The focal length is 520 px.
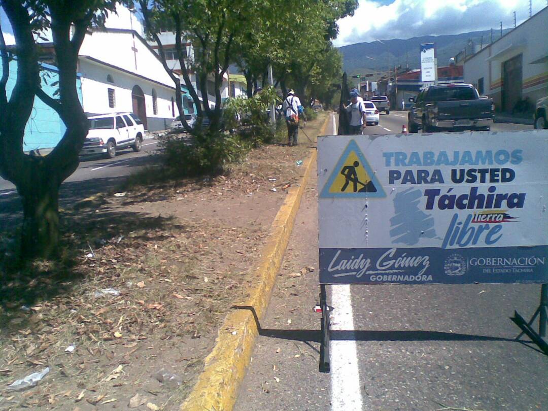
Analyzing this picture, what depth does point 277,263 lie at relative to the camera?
251 inches

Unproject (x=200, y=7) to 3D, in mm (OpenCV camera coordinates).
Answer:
(-1273, -3408, 8953)

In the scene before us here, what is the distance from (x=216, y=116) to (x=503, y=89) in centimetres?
3860

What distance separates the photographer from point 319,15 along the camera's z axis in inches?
624

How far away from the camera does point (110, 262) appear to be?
576cm

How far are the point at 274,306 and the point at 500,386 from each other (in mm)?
2282

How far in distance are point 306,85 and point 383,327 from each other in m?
35.5

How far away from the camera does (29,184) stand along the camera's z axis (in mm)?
5609

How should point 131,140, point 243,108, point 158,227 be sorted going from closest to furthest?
point 158,227, point 243,108, point 131,140

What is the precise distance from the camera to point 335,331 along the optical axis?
4684mm

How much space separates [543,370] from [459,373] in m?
0.63

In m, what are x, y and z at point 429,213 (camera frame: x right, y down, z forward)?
(1.33, 0.07, 4.43)

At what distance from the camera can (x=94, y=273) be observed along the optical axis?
545 centimetres

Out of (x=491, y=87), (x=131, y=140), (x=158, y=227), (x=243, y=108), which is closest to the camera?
(x=158, y=227)

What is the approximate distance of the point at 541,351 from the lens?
167 inches

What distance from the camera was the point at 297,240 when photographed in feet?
25.1

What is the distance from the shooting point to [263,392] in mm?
3756

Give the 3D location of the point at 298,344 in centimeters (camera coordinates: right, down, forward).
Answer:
(21, 120, 449)

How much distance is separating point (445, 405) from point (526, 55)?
4093cm

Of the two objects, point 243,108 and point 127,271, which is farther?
point 243,108

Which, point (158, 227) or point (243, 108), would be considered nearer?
point (158, 227)

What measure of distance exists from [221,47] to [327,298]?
456 inches

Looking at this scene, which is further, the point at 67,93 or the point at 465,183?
the point at 67,93
